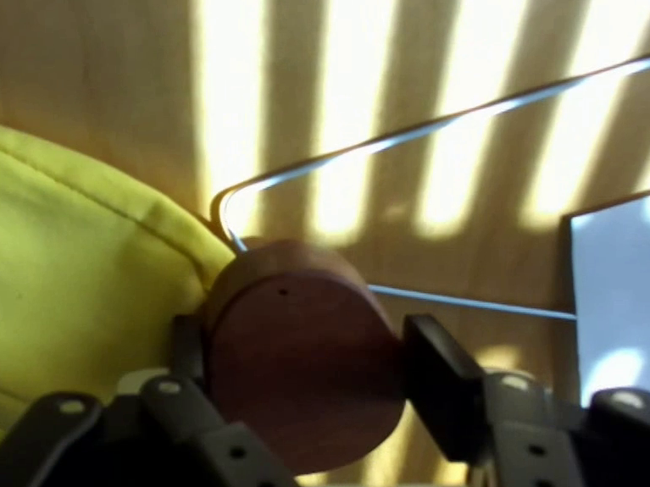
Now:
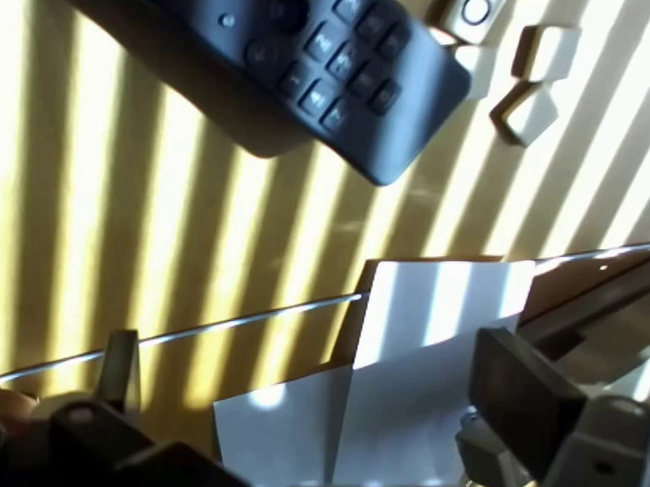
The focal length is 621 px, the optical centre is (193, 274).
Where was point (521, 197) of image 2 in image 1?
out of view
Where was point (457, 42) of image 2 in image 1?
out of view
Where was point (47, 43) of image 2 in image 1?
out of view
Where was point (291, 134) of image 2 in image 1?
out of view
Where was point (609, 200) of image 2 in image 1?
out of view
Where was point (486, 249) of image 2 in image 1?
out of view
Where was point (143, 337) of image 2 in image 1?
[467, 108]
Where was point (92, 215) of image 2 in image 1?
out of view
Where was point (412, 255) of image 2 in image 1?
out of view
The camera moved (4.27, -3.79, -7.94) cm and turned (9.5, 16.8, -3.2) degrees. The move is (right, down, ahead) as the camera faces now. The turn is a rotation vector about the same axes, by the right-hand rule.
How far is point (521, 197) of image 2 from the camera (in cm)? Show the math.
Match in image 1: out of view, so can't triangulate
Depth by eye: about 26.7 cm
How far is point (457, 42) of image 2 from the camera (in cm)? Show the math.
Match in image 1: out of view, so can't triangulate
Depth by eye: about 22.6 cm
